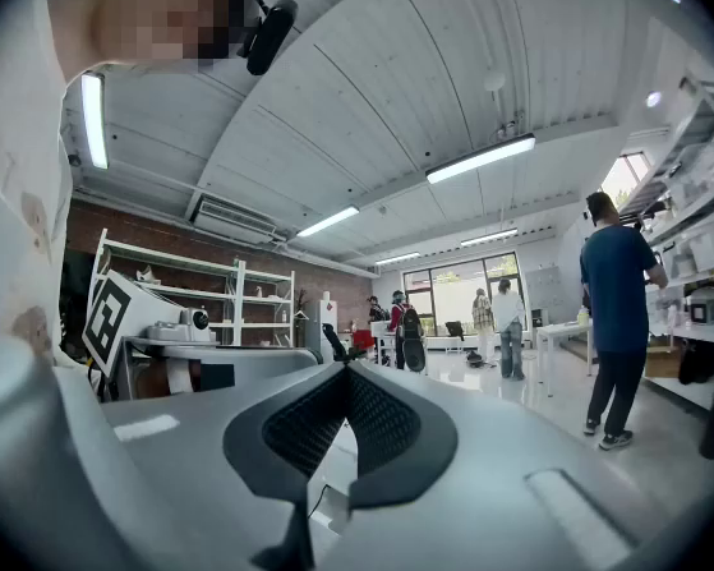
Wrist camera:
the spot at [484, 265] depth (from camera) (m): 5.02
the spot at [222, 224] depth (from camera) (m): 2.64
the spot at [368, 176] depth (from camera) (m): 2.31
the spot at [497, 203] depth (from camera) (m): 2.89
